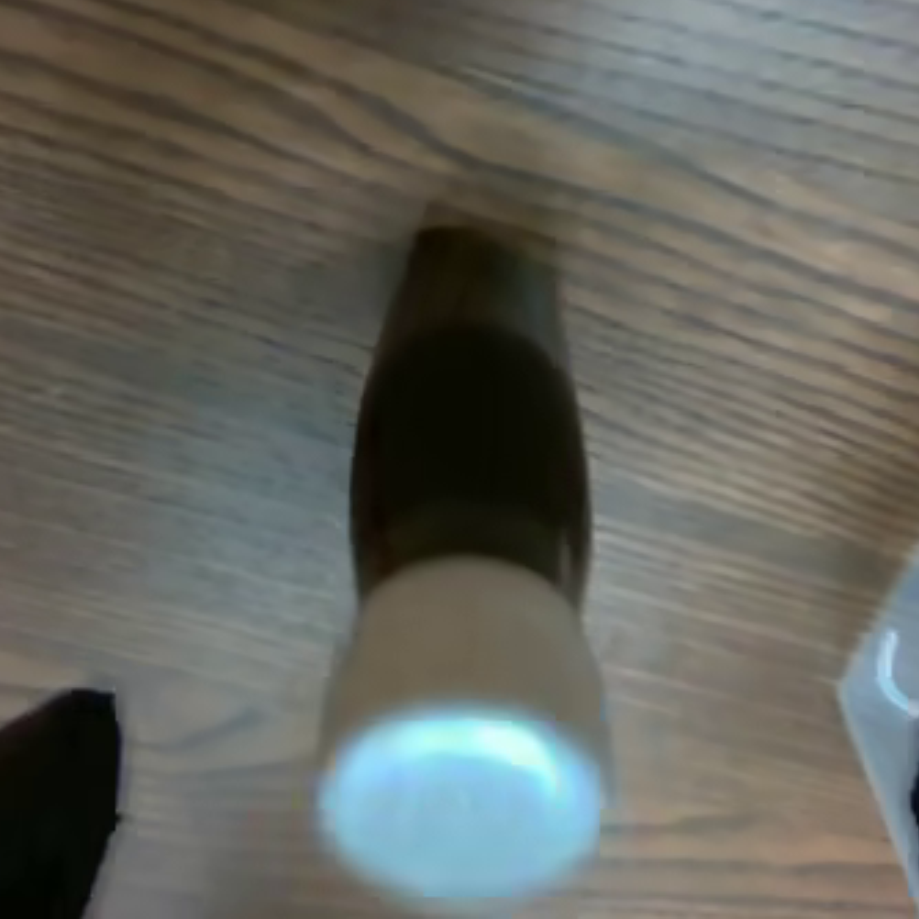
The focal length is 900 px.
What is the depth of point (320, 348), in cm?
18.2
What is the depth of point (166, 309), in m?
0.177
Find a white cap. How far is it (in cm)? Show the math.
Pixel: (466, 780)
Edge pixels: (328, 733), (603, 733)
Apparent size = 603 - 328 = 275 px
Physical size ≈ 2.6 cm
Depth = focal length × physical size / apparent size = 900 × 2.6 / 275 = 8.5 cm
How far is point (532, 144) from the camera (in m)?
0.164
